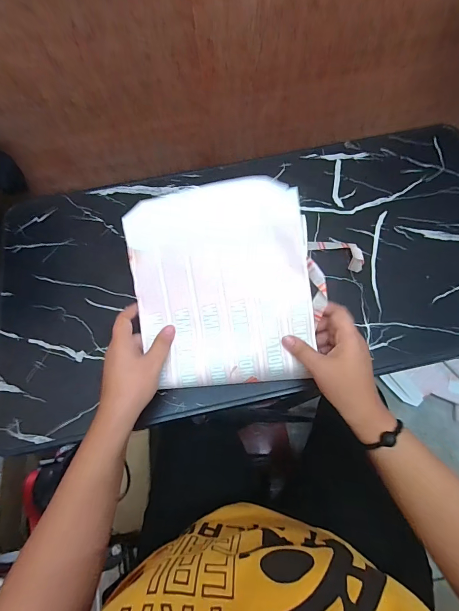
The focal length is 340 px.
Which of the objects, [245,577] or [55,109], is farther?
[55,109]

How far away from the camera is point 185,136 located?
0.649 metres

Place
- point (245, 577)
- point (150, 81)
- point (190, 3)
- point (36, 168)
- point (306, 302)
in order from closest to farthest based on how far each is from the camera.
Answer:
point (245, 577), point (306, 302), point (190, 3), point (150, 81), point (36, 168)

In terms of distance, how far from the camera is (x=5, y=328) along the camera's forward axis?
47.0cm

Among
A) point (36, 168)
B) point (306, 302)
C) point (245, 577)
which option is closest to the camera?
point (245, 577)

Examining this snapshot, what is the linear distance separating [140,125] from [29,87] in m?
0.173

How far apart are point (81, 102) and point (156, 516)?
676mm

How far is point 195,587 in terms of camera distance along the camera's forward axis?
9.41 inches

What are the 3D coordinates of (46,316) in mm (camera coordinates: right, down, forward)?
(-256, 15, 479)

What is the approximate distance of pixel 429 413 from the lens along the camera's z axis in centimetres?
102.4

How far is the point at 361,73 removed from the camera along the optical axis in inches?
23.58

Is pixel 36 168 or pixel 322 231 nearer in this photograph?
pixel 322 231

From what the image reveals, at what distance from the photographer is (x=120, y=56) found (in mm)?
511

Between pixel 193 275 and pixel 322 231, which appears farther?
pixel 322 231

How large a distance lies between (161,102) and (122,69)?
0.077 m

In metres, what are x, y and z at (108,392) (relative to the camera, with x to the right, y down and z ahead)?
(-0.125, 0.091, 0.356)

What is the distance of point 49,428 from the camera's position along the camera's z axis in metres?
0.423

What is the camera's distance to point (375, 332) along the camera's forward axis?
45.9 centimetres

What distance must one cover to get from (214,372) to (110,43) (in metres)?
0.495

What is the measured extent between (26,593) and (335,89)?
2.637 feet

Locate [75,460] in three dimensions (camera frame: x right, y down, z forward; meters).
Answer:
(-0.153, 0.154, 0.340)

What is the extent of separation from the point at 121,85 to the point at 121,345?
0.435 m

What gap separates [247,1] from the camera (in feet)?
1.572
